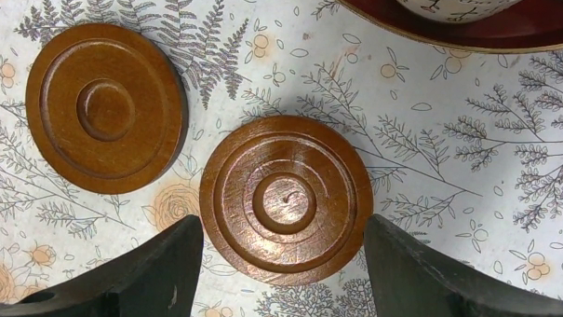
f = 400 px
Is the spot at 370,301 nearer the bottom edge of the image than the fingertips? yes
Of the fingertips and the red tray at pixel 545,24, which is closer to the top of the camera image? the red tray at pixel 545,24
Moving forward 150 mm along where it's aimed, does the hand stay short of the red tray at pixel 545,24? no
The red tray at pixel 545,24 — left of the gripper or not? no
